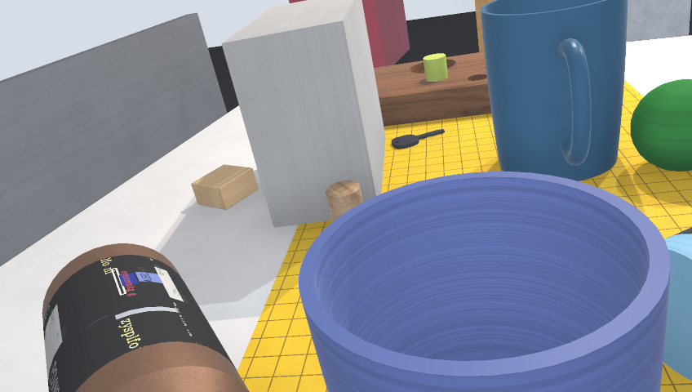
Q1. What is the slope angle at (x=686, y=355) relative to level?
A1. approximately 90°

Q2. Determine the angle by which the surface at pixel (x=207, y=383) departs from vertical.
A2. approximately 38°

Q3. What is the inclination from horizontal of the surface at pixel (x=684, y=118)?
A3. approximately 62°

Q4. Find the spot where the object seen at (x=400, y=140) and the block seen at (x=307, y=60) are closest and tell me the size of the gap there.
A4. approximately 0.2in

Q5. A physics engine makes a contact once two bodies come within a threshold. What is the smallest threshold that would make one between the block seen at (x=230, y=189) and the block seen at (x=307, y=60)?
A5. approximately 1.1in

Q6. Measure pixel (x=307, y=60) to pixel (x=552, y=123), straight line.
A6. approximately 6.2in

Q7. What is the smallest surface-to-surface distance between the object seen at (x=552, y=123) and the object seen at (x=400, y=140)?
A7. approximately 2.9in

